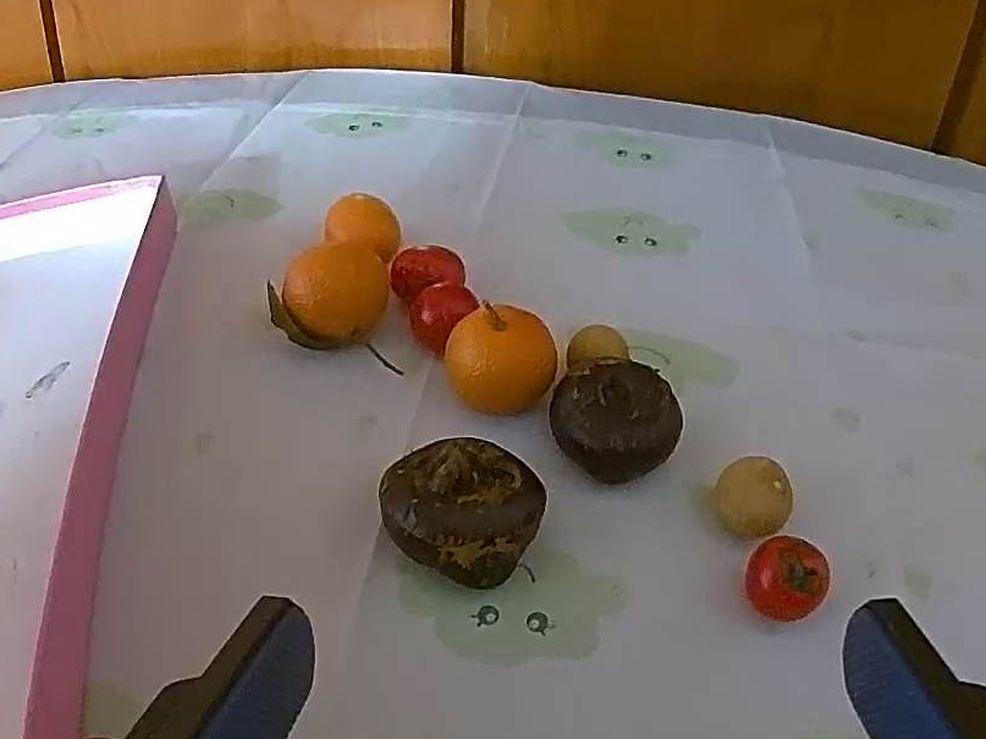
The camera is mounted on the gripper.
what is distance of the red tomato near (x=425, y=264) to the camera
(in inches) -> About 11.9 in
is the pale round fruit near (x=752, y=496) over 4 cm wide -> No
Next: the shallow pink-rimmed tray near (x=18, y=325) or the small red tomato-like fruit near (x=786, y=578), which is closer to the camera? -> The small red tomato-like fruit
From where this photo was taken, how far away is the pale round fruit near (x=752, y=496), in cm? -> About 23.6 cm
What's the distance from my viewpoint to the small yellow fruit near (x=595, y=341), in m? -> About 0.283 m
